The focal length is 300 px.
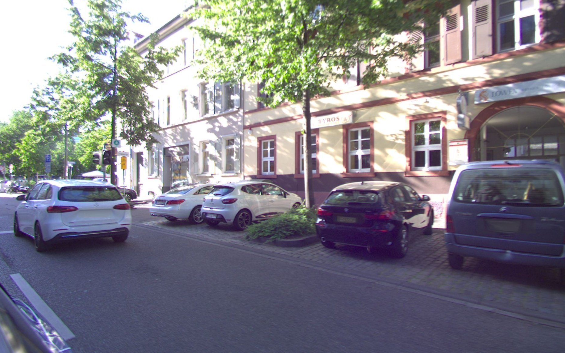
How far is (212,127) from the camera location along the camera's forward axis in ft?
65.3

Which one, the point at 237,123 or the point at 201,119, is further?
the point at 201,119

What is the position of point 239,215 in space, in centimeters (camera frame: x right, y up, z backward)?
(-129, -113, -899)

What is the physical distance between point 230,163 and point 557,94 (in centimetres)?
1546

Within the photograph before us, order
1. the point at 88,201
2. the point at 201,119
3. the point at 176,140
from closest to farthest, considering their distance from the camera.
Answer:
the point at 88,201 → the point at 201,119 → the point at 176,140

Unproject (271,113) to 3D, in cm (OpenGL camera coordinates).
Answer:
(-61, 329, -1632)

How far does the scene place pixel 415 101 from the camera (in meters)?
11.5

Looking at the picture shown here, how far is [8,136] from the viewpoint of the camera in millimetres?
40794

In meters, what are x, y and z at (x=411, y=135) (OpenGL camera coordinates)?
(4.93, 1.52, -11.59)

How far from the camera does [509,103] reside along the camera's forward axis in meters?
9.61

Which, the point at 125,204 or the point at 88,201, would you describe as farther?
the point at 125,204

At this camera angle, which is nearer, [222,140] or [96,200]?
[96,200]

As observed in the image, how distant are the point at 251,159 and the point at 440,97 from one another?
10.0 m

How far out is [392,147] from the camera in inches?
473

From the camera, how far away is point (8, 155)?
4256cm

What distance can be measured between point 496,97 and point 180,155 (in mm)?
19151

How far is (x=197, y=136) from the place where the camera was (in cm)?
2106

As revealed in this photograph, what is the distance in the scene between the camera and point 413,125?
1169 centimetres

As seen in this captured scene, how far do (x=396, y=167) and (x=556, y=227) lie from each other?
26.1ft

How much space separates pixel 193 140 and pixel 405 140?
48.2 ft

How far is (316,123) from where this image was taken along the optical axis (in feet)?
46.7

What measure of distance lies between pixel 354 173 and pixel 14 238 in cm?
1143

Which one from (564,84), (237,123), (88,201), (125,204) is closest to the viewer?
(88,201)
